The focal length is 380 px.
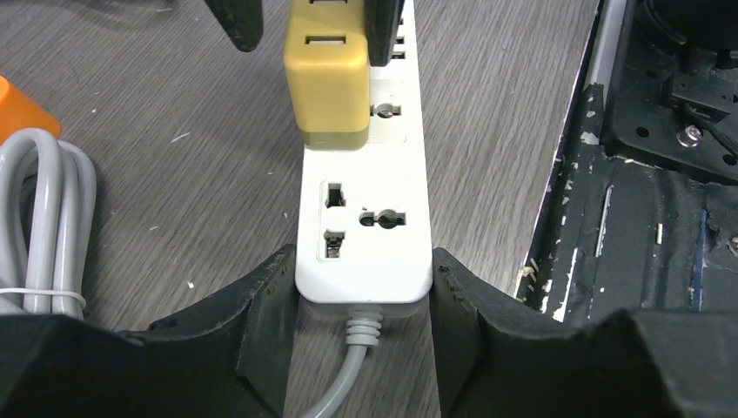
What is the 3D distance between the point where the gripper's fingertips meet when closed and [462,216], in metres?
0.05

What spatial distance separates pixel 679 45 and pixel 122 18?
0.32m

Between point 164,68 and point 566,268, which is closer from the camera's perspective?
point 566,268

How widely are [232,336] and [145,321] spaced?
0.330 ft

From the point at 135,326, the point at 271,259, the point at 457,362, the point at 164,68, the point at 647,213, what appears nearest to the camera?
the point at 457,362

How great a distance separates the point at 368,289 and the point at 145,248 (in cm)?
10.5

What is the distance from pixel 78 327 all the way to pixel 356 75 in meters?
0.09

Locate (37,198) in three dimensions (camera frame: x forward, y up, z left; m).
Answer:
(0.141, 0.005, 0.125)

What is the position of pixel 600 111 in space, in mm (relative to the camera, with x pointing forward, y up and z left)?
(199, 54, -124)

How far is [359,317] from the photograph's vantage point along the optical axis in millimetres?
134

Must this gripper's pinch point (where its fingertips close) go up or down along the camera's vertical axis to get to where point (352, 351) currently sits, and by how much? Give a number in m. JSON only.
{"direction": "down", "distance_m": 0.033}

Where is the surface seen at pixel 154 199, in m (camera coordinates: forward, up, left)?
(0.174, 0.005, 0.099)

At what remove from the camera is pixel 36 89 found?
19.8 cm

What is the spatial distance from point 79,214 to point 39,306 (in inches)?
1.54

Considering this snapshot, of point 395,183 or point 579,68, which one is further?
point 579,68

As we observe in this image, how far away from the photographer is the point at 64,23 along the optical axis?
0.715 feet

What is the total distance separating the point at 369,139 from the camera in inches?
5.97

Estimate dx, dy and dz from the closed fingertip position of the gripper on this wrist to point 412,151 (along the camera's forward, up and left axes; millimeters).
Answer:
(1, 42, -20)

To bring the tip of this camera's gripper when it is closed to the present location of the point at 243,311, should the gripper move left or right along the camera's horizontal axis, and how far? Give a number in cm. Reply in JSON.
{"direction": "left", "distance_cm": 2.6}

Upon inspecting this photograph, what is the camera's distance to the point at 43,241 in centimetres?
13.5

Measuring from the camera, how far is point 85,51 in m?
0.21

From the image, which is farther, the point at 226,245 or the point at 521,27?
the point at 521,27

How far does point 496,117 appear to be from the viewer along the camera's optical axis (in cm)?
19.7

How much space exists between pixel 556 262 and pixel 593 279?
17mm

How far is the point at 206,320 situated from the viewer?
77 mm

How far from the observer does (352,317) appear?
0.444 feet

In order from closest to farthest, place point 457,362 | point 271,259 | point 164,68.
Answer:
point 457,362
point 271,259
point 164,68
